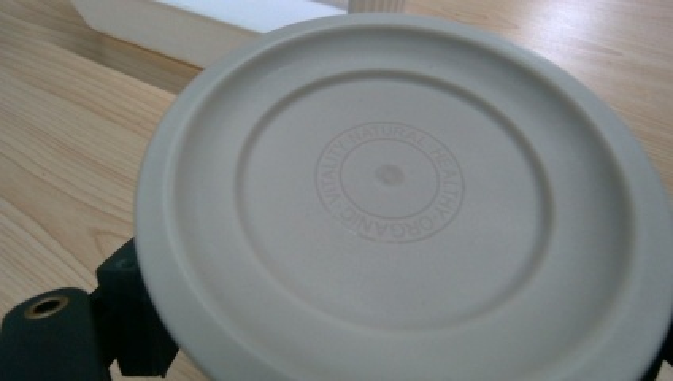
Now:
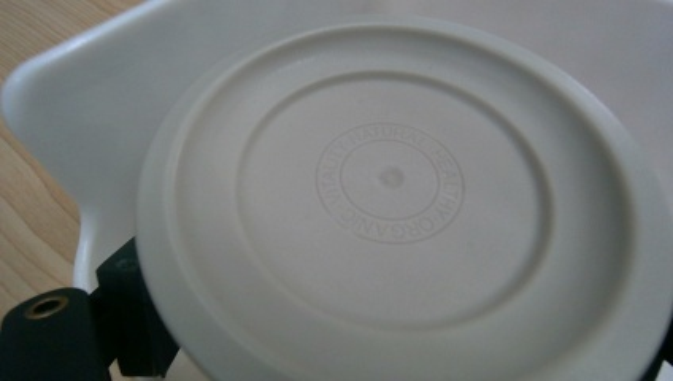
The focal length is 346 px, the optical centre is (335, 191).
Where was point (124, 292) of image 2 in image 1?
on the gripper
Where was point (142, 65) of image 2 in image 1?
out of view
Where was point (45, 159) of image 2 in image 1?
out of view
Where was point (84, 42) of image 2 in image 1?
out of view
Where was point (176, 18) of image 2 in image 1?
out of view
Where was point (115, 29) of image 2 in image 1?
out of view
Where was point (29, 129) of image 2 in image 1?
out of view
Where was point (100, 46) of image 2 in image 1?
out of view
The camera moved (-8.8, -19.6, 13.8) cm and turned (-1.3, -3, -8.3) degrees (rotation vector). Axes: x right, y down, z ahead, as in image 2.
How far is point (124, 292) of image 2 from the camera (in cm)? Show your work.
Same point in image 1: it moves with the camera, so can't triangulate
Depth by eye ≈ 6.4 cm
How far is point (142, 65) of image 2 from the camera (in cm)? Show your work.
Same point in image 1: out of view, so can't triangulate
Depth by eye ≈ 8.3 cm
